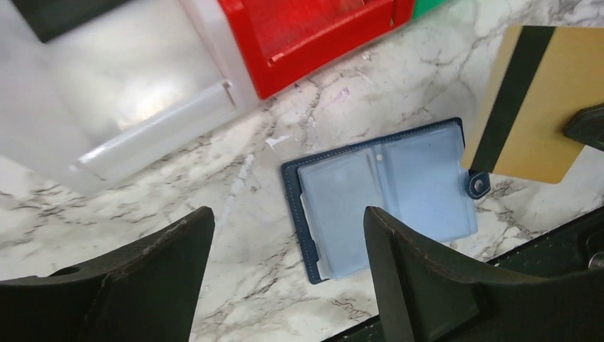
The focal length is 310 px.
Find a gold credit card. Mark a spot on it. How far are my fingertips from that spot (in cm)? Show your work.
Where the fingertips would meet: at (289, 213), depth ≈ 14.9 cm
Gold credit card: at (546, 81), depth ≈ 14.1 cm
Ahead = object depth − fingertip depth = 14.1 − 14.9 = -0.8 cm
Right of the fingertips ≈ 11.9 cm
Down from the fingertips ≈ -6.2 cm
Total distance = √(ahead² + right² + down²) = √((-0.8)² + 11.9² + (-6.2)²) = 13.4 cm
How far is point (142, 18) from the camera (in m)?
0.203
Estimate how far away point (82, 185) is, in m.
0.175
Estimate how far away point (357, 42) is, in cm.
20.5
